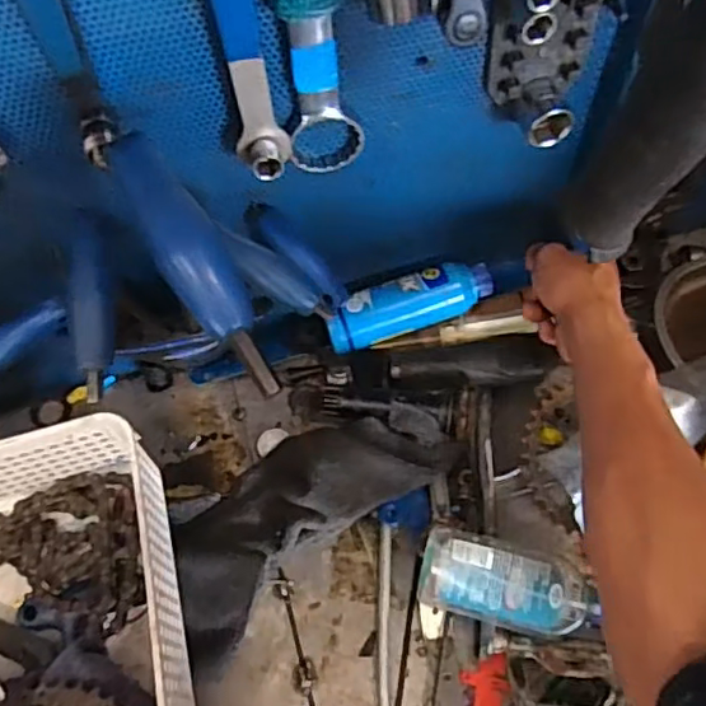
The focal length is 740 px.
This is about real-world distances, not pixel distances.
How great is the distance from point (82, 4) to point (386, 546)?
428mm

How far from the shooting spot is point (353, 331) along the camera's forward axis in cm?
64.4

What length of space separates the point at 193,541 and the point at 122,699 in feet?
0.61

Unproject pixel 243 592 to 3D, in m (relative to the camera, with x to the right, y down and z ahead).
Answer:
(-0.084, 0.184, 0.569)

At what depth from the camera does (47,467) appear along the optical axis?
511mm

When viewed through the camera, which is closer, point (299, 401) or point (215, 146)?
point (215, 146)

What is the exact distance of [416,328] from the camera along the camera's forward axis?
2.158 ft

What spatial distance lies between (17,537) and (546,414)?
1.395 ft

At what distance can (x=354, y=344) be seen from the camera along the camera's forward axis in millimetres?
649

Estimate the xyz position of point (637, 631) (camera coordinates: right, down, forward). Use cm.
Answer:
(14.4, 14.1, 36.7)

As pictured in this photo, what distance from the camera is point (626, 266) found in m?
0.70

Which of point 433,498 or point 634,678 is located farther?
point 433,498

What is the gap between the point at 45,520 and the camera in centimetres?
52.4

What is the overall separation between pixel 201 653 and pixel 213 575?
0.06 m

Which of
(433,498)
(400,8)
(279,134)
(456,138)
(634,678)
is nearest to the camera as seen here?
(634,678)

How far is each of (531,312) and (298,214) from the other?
204 millimetres

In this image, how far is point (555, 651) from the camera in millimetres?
536

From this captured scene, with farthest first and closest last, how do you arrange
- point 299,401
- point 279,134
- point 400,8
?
point 299,401 > point 279,134 > point 400,8

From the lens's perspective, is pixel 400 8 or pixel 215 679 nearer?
pixel 400 8

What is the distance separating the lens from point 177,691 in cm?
43.5

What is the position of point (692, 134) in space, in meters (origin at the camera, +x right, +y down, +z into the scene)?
(0.118, -0.075, 0.256)

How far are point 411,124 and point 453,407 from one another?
22.3 cm

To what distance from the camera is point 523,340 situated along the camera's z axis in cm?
65.6
